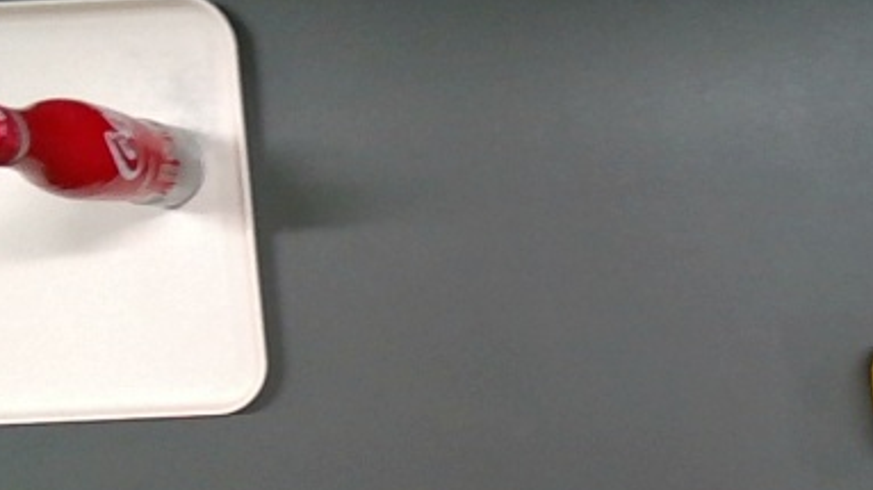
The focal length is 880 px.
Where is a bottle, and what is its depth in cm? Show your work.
Location: (87, 151)
Endpoints: (57, 194), (83, 102)
Apparent size = √((83 − 57)² + (194 − 102)²) = 96 px
True size ≈ 4.9 cm
Depth = focal length × true size ÷ apparent size = 880 × 4.9 ÷ 96 = 44.9 cm
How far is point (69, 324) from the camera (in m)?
0.585
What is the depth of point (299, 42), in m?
0.558
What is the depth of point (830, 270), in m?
0.581
